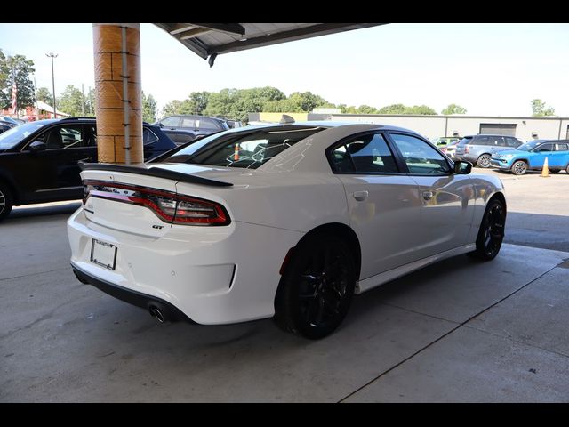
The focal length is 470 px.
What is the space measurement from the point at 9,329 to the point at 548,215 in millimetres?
8688

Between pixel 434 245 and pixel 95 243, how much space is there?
2892mm

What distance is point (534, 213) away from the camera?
28.9 feet

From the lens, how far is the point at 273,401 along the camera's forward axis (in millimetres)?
2510

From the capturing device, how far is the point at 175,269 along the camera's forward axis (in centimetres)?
260

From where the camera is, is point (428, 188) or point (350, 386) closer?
point (350, 386)

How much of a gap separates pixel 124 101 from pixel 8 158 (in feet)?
6.81

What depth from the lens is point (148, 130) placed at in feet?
29.9

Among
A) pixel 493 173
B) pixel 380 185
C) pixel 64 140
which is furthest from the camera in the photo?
pixel 493 173

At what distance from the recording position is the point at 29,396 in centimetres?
254

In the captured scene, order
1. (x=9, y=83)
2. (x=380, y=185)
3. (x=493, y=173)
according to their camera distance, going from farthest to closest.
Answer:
(x=9, y=83)
(x=493, y=173)
(x=380, y=185)

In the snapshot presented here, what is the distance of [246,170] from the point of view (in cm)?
312

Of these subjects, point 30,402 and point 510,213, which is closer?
point 30,402

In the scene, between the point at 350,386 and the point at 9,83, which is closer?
the point at 350,386

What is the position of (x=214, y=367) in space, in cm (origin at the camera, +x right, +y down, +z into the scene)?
(-43, 95, 288)

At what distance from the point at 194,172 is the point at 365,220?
1.28 meters

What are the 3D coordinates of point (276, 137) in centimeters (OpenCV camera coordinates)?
(-6, -59, 362)

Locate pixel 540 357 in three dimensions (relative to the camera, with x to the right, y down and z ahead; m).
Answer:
(1.66, 0.93, 3.02)

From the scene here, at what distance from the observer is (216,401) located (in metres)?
2.51

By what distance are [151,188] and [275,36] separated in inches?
267

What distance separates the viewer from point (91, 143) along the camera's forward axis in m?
8.02

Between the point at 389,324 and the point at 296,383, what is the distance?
3.74 feet

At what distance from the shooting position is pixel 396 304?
3.96m
